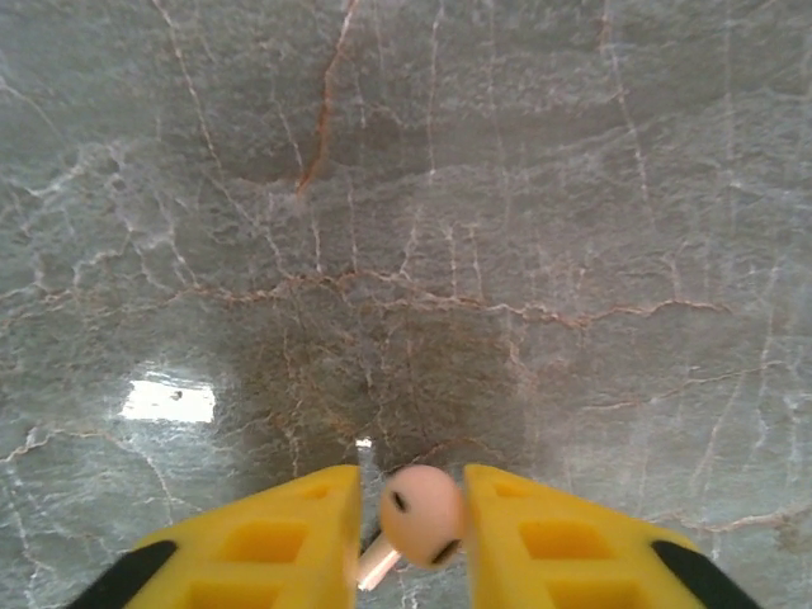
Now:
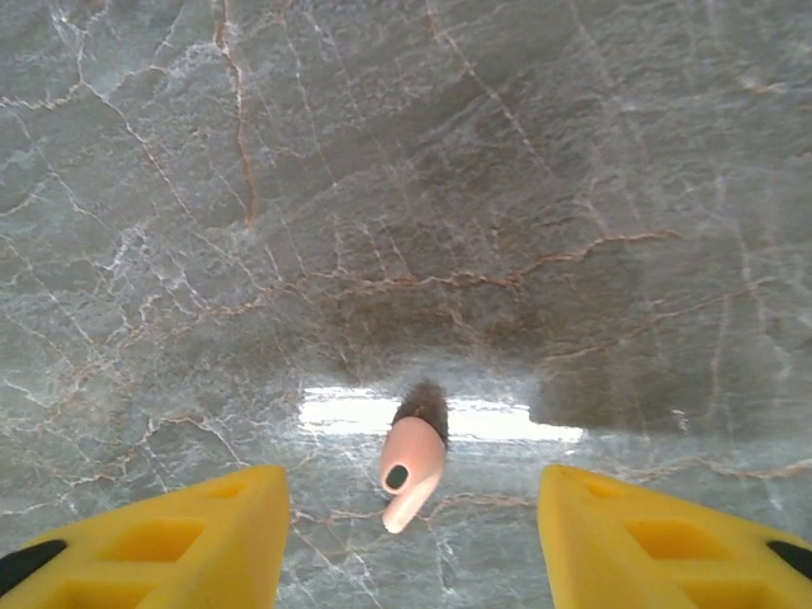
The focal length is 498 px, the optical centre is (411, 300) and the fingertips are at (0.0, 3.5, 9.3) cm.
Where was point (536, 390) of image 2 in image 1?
[563, 438]
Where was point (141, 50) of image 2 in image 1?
out of view
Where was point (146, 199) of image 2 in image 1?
[146, 110]
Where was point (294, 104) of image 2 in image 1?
[418, 59]
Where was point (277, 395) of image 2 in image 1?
[259, 414]
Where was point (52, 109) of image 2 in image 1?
out of view
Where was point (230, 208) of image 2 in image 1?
[279, 161]
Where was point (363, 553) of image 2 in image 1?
out of view
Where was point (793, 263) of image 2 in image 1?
[796, 352]
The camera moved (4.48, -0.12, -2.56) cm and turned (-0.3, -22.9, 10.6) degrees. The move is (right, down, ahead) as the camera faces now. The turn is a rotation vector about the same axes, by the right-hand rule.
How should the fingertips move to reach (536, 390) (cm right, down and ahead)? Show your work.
Same point in image 1: (563, 438)
Lens distortion: small
With the camera's turn undone = (563, 438) rotated by (0.3, 22.9, -10.6) degrees = (858, 411)
Parallax in x = 858 - 536 = 322 px
Pixels from centre = 858 - 411 = 447 px
Depth = (focal length × move right - pixels from centre × move ahead) / parallax = (498 × 4.48 - 447 × (-2.56)) / 322 = (2231.04 - (-1144.32)) / 322 = 3375.36 / 322 = 10.5 cm
Right of the camera = (x - centre x) × depth / focal length = (536 - 411) × 10.5 / 498 = 2.6 cm
Down from the camera = (y - centre y) × depth / focal length = (390 - 300) × 10.5 / 498 = 1.9 cm
Offset = (right, down, depth) - fingertips = (2.6, 1.9, 10.5) - (0.0, 3.5, 9.3) = (2.6, -1.6, 1.2) cm
Between the fingers? no
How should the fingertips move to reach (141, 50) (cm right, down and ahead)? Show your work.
Same point in image 1: out of view, so can't triangulate
Depth by eye ≈ 9.5 cm
Right of the camera = (x - centre x) × depth / focal length = (141 - 411) × 9.5 / 498 = -5.2 cm
Down from the camera = (y - centre y) × depth / focal length = (50 - 300) × 9.5 / 498 = -4.8 cm
Offset = (right, down, depth) - fingertips = (-5.2, -4.8, 9.5) - (0.0, 3.5, 9.3) = (-5.2, -8.3, 0.2) cm
Between the fingers? no
